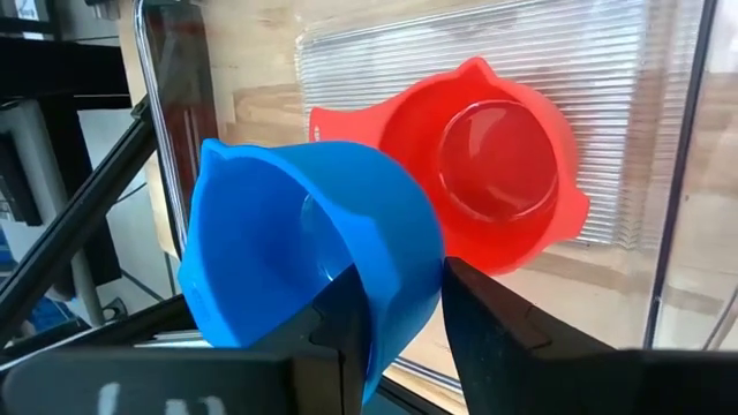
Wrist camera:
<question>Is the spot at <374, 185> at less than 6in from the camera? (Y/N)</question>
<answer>Y.</answer>
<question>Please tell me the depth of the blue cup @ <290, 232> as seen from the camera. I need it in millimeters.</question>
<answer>137</answer>
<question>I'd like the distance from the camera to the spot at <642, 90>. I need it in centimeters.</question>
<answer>15.6</answer>
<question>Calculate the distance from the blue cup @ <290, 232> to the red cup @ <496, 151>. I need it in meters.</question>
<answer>0.118</answer>
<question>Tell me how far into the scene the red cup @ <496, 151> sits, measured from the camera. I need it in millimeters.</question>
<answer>196</answer>
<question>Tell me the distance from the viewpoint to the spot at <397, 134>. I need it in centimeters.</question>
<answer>18.0</answer>
